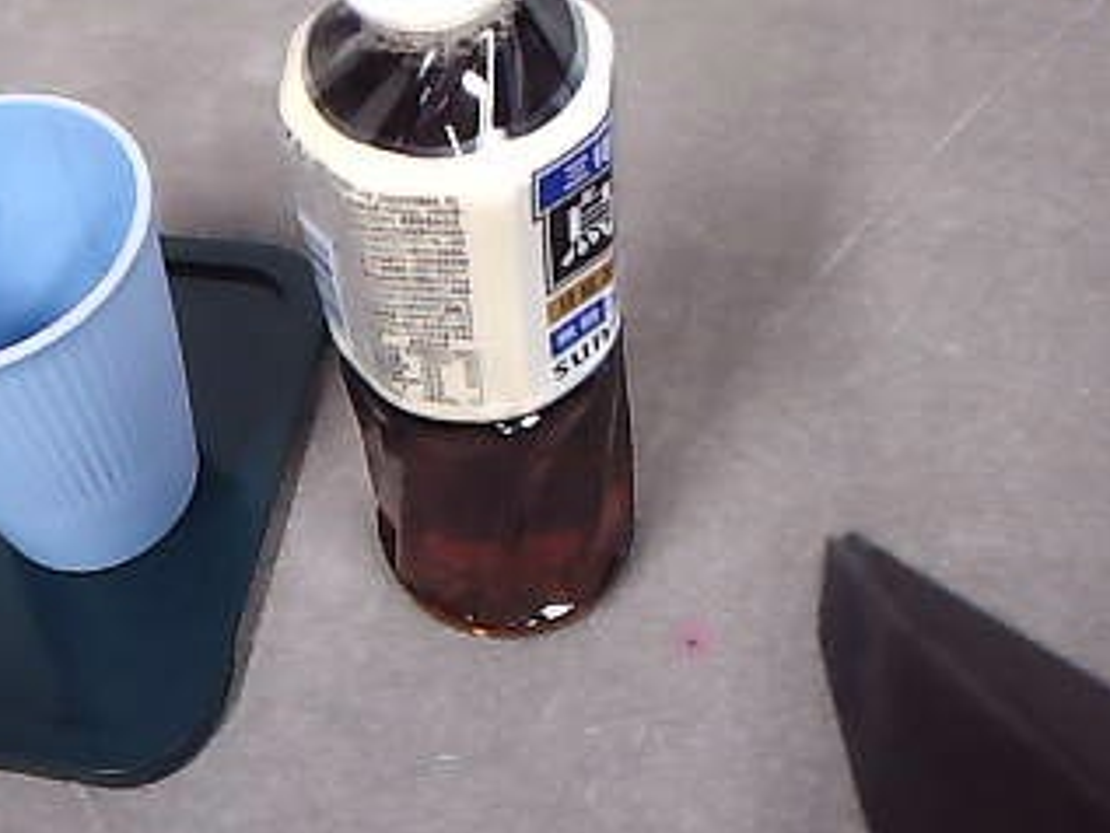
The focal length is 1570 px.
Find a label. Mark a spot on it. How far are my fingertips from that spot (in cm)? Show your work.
Where the fingertips would meet: pixel (345, 594), depth ~ 12.3 cm
Label: pixel (463, 271), depth ~ 27.8 cm
Forward = object depth - fingertip depth = 27.8 - 12.3 = 15.5 cm
Right of the fingertips ~ 2.2 cm
Down from the fingertips ~ -2.0 cm
Straight-line distance = sqrt(forward**2 + right**2 + down**2) = sqrt(15.5**2 + 2.2**2 + (-2.0)**2) = 15.8 cm
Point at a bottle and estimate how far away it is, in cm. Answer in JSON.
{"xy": [449, 96], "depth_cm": 26.1}
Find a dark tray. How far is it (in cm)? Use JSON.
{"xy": [5, 659], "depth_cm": 39.5}
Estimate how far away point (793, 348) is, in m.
0.427
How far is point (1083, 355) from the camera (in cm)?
41.3
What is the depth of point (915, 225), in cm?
44.7
